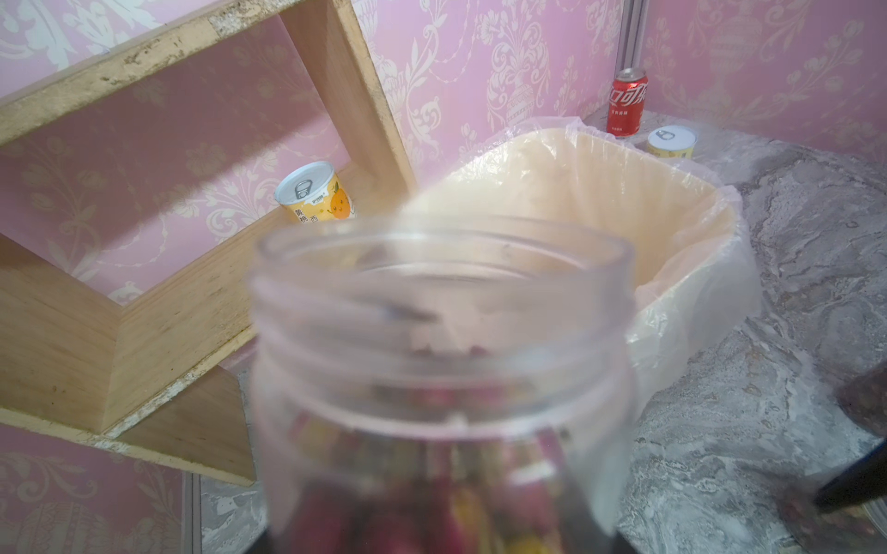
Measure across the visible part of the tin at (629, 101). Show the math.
Physical span ≈ 6.7 cm
Edge pixels: (609, 98), (643, 104)
Apparent span = √((643 - 609)² + (104 - 98)²) = 35 px
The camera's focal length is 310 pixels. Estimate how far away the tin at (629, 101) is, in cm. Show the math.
Depth = focal length × physical span / apparent span = 310 × 6.7 / 35 = 59.3 cm
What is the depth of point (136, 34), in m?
0.343
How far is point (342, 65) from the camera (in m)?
0.300
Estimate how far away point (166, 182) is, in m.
0.421
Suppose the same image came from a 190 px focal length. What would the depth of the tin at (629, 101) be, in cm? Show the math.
Depth = focal length × physical span / apparent span = 190 × 6.7 / 35 = 36.4 cm
